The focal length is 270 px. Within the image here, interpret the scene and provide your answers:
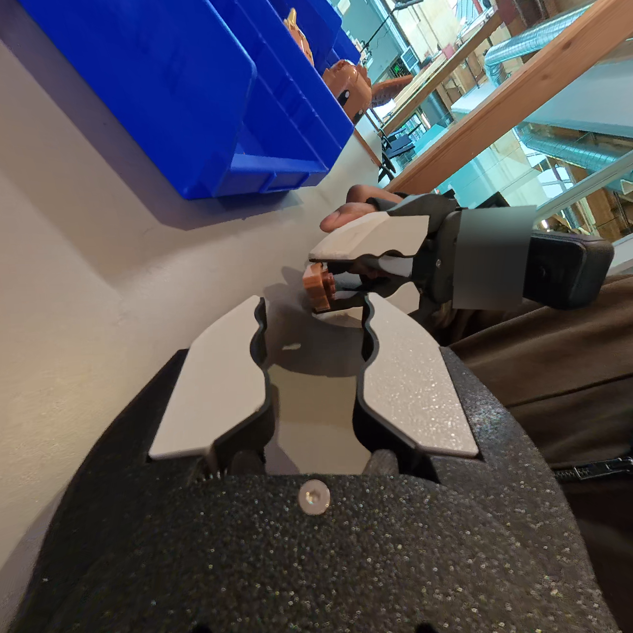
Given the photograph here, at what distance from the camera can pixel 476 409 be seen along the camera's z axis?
70 mm

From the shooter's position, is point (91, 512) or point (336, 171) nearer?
point (91, 512)

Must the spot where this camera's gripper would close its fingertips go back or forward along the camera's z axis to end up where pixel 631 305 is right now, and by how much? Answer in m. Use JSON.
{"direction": "forward", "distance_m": 0.130}

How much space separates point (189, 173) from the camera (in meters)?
0.183

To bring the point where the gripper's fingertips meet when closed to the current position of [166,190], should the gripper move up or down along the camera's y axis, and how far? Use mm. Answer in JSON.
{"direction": "up", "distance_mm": 82}

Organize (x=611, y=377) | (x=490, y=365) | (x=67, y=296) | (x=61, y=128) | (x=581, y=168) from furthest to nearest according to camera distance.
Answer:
(x=581, y=168) > (x=490, y=365) > (x=611, y=377) > (x=61, y=128) > (x=67, y=296)

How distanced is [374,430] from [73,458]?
0.356ft

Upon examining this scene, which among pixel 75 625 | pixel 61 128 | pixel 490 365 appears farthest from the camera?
pixel 490 365

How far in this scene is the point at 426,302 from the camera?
0.706 ft

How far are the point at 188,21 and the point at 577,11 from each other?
15.569 feet

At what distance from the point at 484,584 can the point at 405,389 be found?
4.1cm

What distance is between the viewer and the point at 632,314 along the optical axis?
0.266 metres

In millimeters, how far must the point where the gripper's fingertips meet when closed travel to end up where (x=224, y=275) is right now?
85

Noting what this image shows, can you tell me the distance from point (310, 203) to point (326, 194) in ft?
0.281

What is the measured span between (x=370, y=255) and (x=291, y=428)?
4.76 inches

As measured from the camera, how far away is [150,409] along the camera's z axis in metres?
0.071

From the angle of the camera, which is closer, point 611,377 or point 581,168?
point 611,377

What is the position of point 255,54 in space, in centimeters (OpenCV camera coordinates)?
(-7.0, -29.8, 30.2)

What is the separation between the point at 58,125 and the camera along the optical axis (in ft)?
0.510

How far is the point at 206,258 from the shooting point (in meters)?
0.188

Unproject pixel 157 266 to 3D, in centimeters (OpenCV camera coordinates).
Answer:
(-9.4, -3.0, 15.8)

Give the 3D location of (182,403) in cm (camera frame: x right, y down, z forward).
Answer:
(-3.6, 2.4, 7.2)

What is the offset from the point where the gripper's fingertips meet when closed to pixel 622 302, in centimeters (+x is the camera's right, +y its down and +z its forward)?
(32.2, -0.5, 13.4)

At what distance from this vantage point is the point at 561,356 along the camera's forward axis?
27.5cm

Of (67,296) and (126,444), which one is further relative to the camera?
(67,296)

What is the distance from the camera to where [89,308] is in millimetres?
123

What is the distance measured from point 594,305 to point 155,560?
415 millimetres
